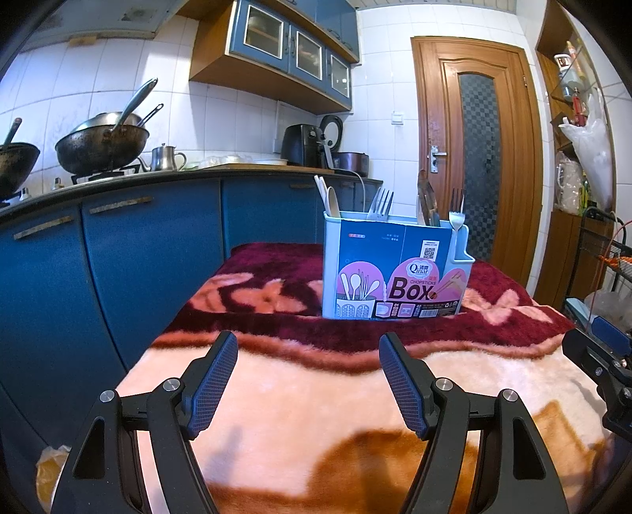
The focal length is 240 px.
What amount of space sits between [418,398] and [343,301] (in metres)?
0.200

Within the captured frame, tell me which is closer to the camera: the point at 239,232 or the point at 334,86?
the point at 239,232

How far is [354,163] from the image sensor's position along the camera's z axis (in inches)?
55.12

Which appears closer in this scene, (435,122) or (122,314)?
(122,314)

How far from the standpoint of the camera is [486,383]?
15.4cm

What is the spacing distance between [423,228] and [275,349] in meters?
0.185

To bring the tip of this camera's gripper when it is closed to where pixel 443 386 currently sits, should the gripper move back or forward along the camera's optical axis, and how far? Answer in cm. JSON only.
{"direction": "back", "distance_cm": 6.1}

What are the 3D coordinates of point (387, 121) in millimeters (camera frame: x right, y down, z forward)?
(527, -1020, 1383)

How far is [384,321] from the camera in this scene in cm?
26.4

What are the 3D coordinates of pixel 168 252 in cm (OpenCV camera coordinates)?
(-34.4, -4.5, 51.9)

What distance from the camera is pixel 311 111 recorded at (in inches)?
59.82

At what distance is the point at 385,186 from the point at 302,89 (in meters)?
0.842

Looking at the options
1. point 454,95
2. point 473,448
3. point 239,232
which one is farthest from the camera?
point 454,95

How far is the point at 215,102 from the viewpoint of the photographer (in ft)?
3.135

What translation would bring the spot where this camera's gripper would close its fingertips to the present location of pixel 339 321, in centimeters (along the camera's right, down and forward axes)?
(3.2, 2.1, 13.4)

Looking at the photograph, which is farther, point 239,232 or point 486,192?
point 486,192

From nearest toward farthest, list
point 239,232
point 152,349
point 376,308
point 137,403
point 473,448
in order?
1. point 137,403
2. point 473,448
3. point 152,349
4. point 376,308
5. point 239,232

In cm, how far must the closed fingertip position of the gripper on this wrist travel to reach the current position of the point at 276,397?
7.3

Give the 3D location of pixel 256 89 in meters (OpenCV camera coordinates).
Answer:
(-0.303, -1.009, 1.059)

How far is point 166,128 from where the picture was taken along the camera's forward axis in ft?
2.641

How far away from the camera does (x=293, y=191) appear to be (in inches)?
34.10

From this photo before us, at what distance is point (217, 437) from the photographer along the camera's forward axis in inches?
4.90

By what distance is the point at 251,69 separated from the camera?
2.649 ft

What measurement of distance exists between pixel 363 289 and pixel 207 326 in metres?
0.176

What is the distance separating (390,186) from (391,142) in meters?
0.306

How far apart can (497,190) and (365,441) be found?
1616 mm

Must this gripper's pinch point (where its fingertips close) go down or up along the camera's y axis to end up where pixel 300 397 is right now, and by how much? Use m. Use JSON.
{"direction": "down", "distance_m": 0.060}
